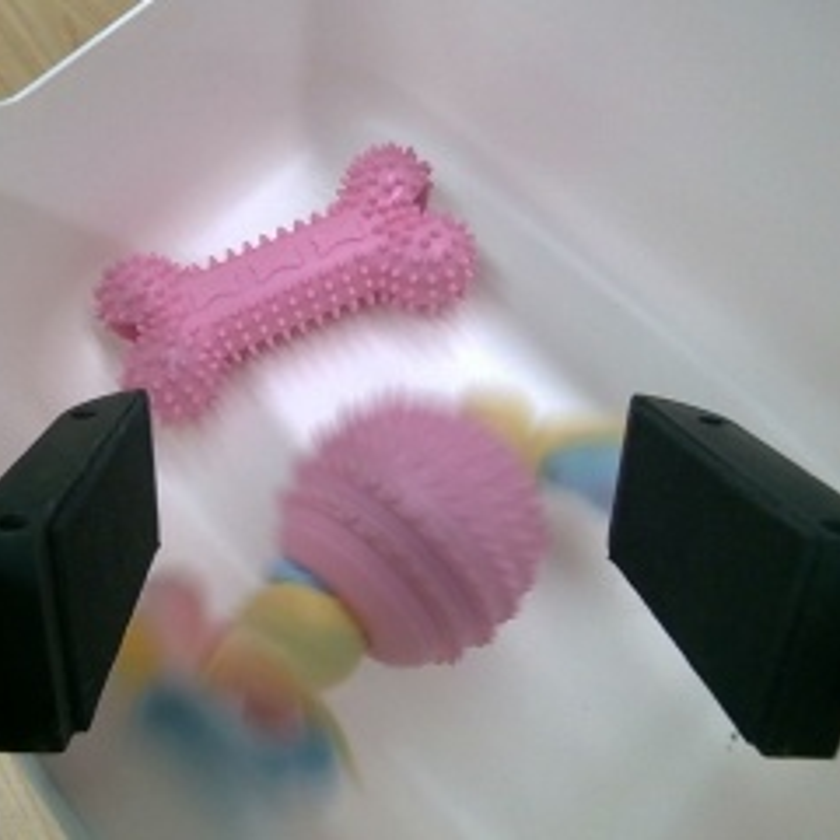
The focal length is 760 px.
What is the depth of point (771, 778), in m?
0.185
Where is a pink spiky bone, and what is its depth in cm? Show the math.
Position in the image: (379, 253)
Endpoints: (132, 348), (440, 215)
Size in the image = sqrt((440 - 132)**2 + (348 - 215)**2) = 335 px
Actual size ~ 10.2 cm
Depth = focal length * actual size / size in the image = 760 * 10.2 / 335 = 23.1 cm
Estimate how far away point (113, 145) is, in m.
0.225
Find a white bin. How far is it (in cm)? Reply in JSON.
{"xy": [750, 183], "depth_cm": 18.4}
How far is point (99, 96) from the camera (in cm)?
21.1
